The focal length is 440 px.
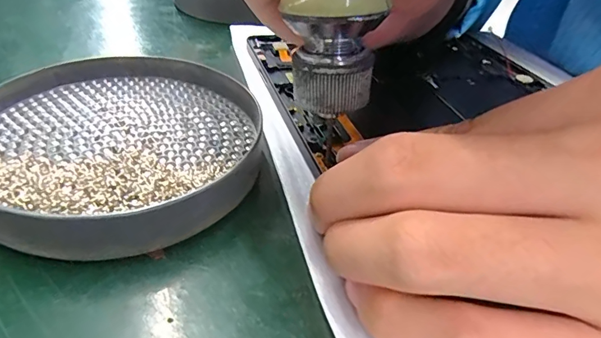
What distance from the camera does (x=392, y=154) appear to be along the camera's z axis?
0.103m

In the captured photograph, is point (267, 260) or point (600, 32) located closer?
point (267, 260)

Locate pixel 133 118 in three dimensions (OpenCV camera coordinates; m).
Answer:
(-0.074, -0.022, 0.186)

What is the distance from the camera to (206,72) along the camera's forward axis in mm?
207

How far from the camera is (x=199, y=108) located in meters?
0.198

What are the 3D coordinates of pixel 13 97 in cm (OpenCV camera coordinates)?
(-12.8, -3.2, 18.3)

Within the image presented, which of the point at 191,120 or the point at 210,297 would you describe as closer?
the point at 210,297

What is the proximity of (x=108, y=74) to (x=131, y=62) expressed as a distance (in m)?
0.014

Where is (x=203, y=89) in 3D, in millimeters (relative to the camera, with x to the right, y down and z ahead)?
(-48, -39, 212)

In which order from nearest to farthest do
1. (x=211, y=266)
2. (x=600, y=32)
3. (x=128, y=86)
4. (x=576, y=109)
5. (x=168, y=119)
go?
(x=576, y=109) < (x=211, y=266) < (x=168, y=119) < (x=128, y=86) < (x=600, y=32)

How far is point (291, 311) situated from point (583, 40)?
0.233 m

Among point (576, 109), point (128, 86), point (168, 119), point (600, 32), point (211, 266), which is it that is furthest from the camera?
point (600, 32)

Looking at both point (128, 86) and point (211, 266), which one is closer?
point (211, 266)

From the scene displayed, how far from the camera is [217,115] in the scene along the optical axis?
0.194m

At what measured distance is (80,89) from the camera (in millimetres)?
202

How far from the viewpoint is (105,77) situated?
0.690 feet

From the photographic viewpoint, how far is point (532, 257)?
3.53 inches

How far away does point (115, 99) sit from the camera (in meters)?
0.197

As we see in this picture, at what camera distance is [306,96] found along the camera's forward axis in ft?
0.482

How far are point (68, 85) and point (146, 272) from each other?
11.9cm

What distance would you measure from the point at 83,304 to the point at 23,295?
0.018 meters

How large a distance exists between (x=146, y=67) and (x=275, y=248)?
0.407 ft

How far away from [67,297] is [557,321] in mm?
121
